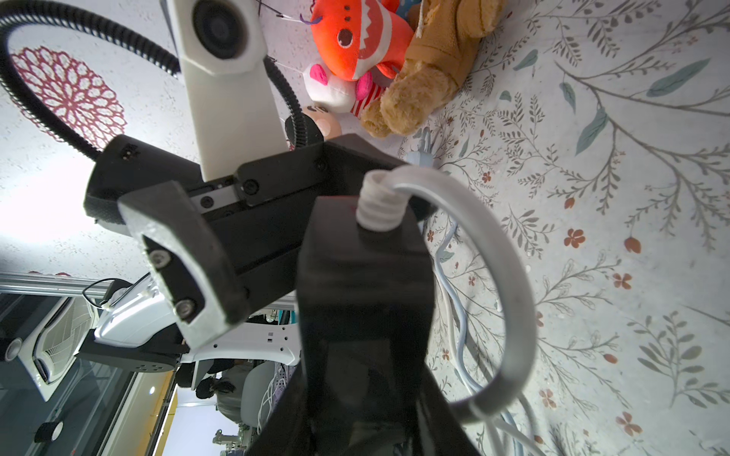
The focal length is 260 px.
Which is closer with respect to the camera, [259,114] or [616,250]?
[259,114]

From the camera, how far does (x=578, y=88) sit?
25.0 cm

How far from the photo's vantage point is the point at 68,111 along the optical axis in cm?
49.3

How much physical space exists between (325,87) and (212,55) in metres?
0.39

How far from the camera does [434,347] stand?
0.37m

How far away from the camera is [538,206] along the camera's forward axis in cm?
26.7

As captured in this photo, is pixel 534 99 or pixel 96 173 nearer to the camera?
pixel 96 173

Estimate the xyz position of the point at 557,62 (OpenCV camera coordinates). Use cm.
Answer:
(21.0, -16.1, 27.4)

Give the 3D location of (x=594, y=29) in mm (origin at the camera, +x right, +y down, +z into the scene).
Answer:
(224, -175, 246)

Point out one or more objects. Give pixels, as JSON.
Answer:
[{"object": "cord", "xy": [513, 276]}]

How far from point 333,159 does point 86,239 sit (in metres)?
0.87

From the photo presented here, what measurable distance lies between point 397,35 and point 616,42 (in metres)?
0.29

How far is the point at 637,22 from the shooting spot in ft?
0.70

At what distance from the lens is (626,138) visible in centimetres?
21.0

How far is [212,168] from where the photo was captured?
4.94 inches

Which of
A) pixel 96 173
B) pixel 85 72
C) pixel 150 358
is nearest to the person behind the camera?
pixel 96 173

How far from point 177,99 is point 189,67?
0.53m

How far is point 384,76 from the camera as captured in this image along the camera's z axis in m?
0.46
